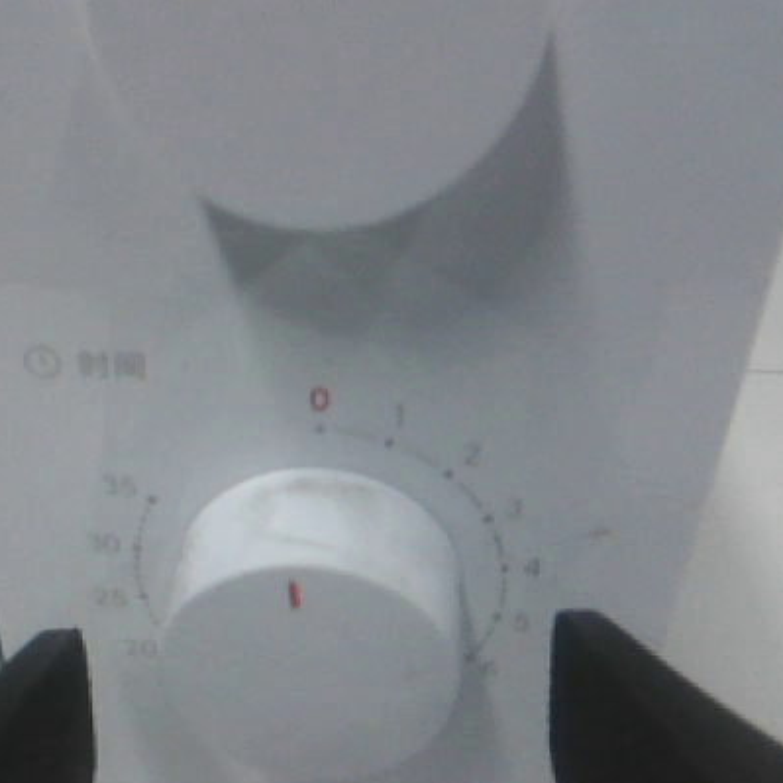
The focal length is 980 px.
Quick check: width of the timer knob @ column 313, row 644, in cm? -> 3.3 centimetres
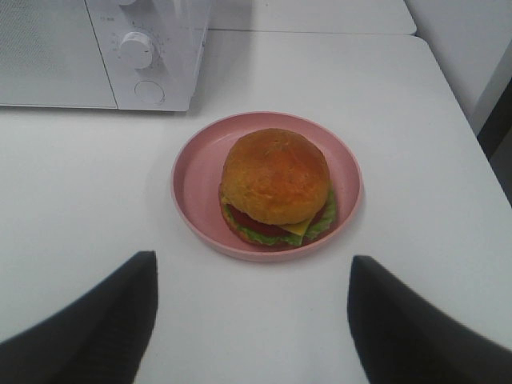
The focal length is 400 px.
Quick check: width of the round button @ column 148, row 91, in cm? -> 3.5 centimetres
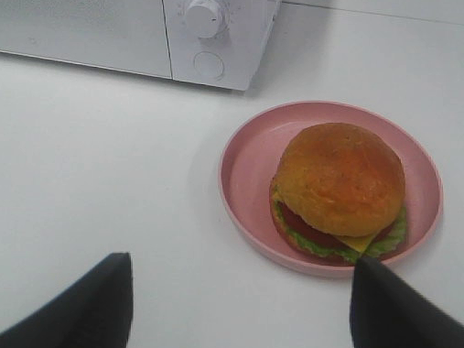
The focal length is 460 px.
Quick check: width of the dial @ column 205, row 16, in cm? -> 3.9 centimetres
